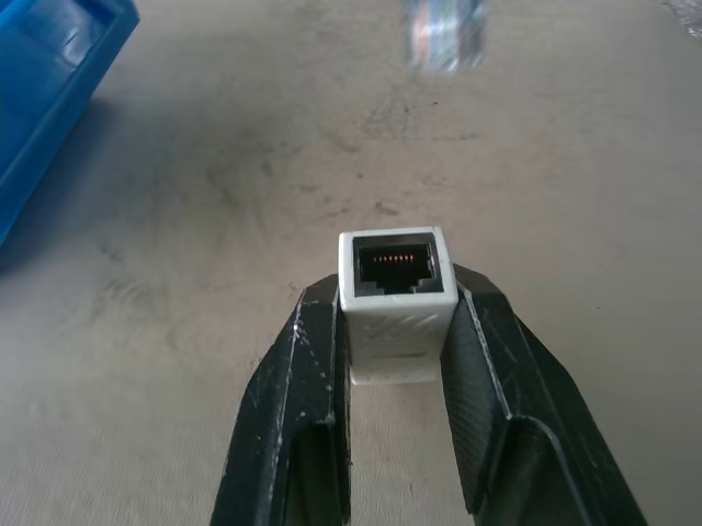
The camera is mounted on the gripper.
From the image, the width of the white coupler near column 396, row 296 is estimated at 0.02 m.
